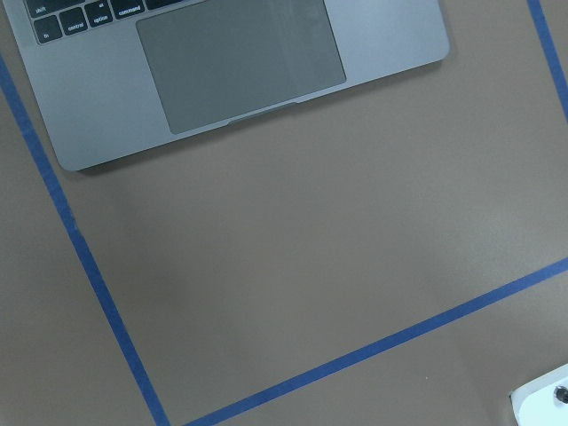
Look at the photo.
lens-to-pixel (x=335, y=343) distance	0.33 meters
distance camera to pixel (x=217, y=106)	0.31 meters
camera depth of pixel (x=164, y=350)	0.32 meters
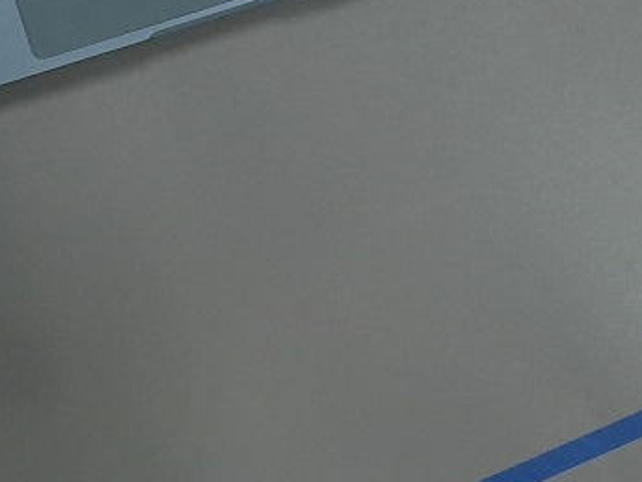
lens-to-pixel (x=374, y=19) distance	0.32 meters
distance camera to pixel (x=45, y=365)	0.32 meters
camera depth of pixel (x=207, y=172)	0.32 meters
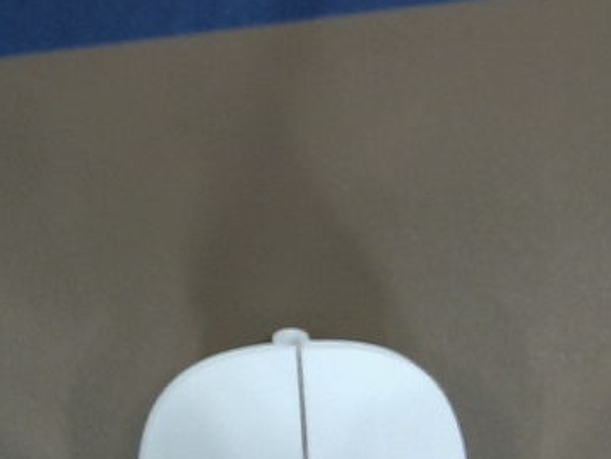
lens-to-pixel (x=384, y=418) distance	0.13 meters
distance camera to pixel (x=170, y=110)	0.13 meters
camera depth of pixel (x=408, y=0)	0.12 meters
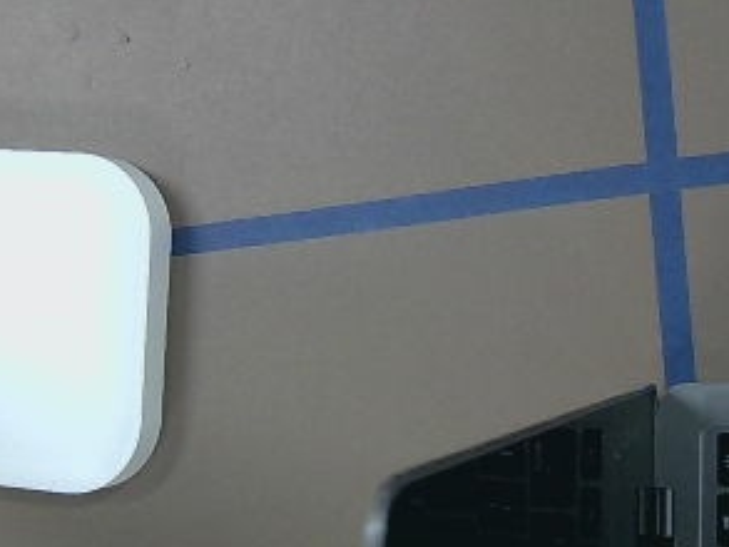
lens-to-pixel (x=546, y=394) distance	0.37 meters
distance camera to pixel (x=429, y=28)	0.39 meters
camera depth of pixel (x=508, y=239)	0.38 meters
